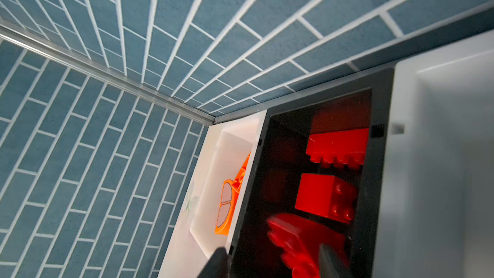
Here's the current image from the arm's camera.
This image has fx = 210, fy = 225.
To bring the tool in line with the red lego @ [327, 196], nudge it right.
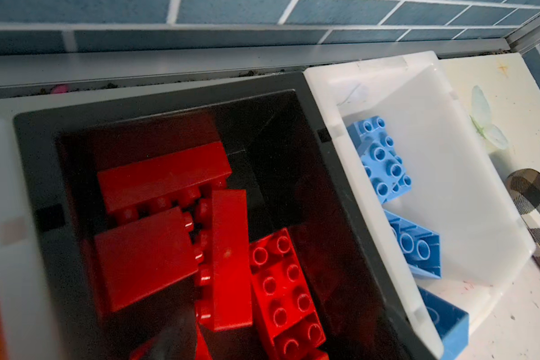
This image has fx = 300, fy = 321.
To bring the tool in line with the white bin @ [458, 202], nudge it right.
